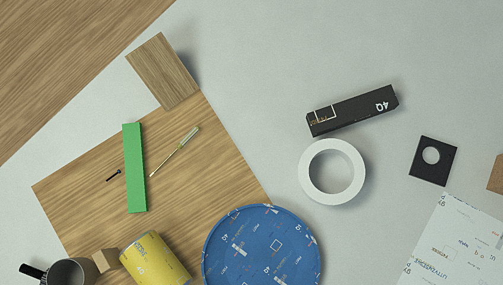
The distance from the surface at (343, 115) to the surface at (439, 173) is 7.6in.
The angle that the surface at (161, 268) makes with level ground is 24 degrees.
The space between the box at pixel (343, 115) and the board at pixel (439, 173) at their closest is 2.6in.
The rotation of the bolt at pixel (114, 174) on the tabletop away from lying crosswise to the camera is 37 degrees.
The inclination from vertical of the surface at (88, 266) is 1 degree.
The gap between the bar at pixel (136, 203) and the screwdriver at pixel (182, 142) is 0.3in.
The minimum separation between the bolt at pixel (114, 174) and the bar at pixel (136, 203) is 0.4in.
